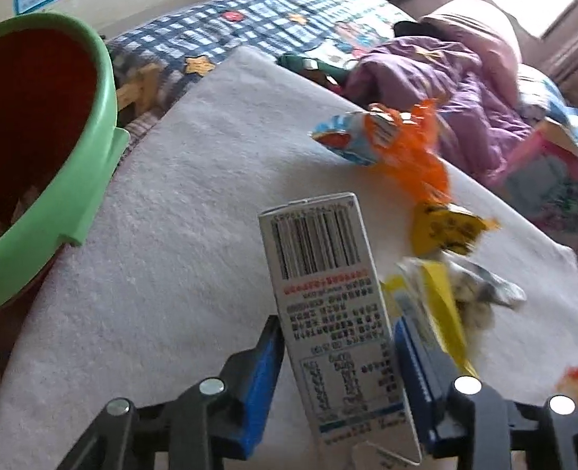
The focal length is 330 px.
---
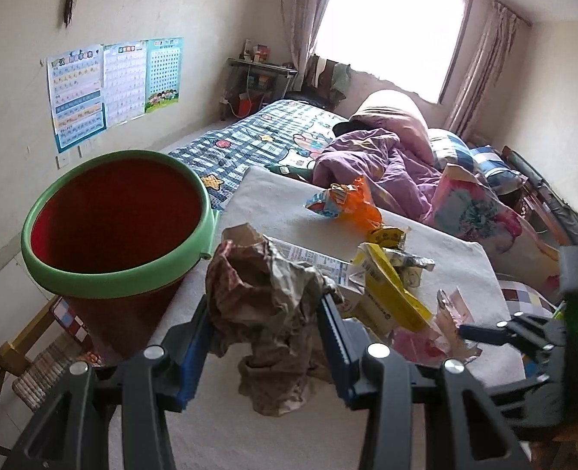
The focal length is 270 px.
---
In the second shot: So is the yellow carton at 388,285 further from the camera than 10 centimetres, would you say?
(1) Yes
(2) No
(1)
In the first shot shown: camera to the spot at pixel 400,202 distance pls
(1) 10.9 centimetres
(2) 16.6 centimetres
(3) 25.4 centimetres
(3)
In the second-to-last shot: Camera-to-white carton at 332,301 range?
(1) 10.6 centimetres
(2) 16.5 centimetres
(1)
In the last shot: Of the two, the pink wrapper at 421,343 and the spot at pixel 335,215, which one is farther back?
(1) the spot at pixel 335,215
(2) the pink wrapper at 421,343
(1)
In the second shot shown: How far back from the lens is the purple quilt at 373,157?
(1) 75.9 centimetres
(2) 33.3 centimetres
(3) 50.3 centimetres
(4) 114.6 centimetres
(4)
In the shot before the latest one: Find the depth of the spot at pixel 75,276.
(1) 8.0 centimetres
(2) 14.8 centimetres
(2)
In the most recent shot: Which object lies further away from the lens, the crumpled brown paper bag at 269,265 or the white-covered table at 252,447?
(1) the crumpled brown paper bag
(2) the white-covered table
(2)
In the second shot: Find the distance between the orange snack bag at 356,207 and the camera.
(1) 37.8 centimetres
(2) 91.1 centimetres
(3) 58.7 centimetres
(1)
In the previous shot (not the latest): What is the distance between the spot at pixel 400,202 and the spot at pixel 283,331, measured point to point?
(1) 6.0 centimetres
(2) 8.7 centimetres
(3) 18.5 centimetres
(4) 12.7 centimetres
(3)
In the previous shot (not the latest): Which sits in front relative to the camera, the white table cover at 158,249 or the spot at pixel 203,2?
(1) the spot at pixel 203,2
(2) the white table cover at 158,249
(2)
